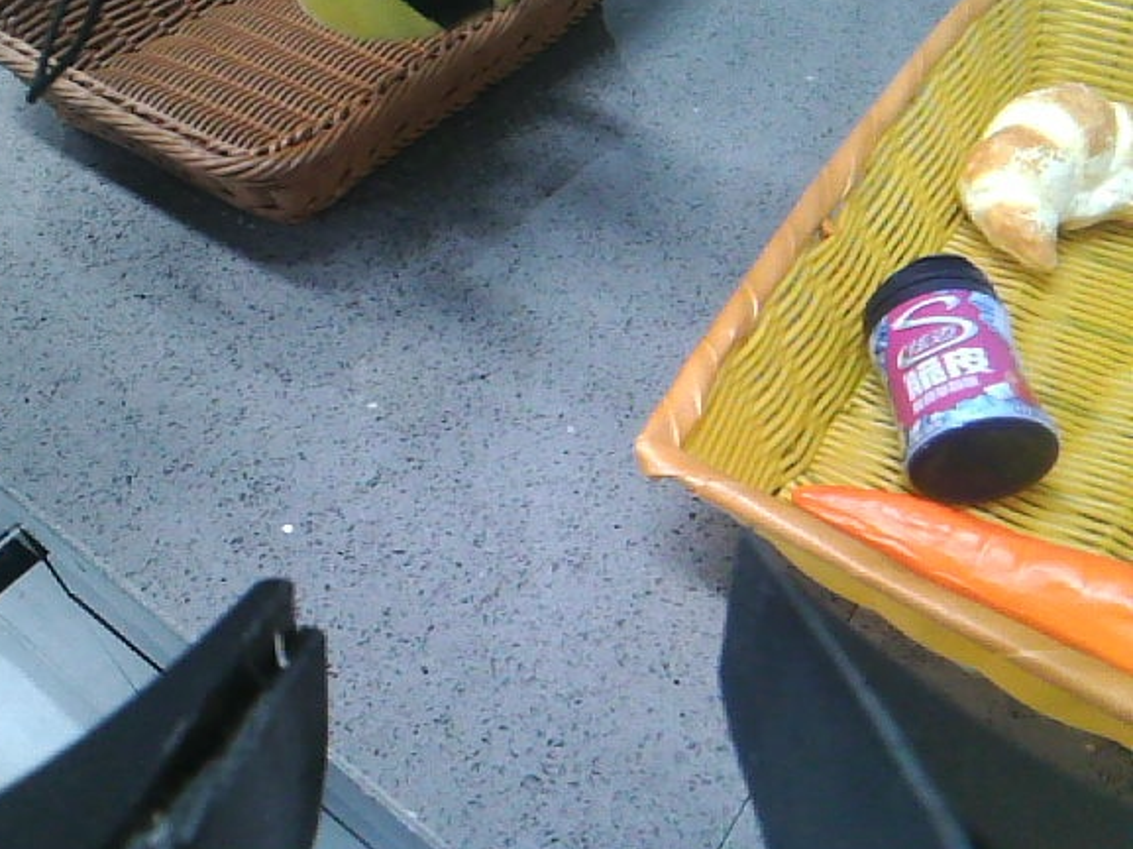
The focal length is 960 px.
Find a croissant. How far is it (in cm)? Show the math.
Pixel: (1047, 168)
Endpoints: (1012, 103), (1089, 224)
Size in pixels = sqrt((1089 - 1012)**2 + (224 - 103)**2) = 143 px
Actual size ~ 6.1 cm
Distance = focal length * actual size / size in pixels = 960 * 6.1 / 143 = 41.0 cm
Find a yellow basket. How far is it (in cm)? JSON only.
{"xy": [776, 407], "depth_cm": 33.9}
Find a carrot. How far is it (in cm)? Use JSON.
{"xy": [1075, 594], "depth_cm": 28.4}
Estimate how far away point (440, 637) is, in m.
0.322
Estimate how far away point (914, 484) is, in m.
0.333
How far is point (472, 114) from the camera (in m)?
0.523
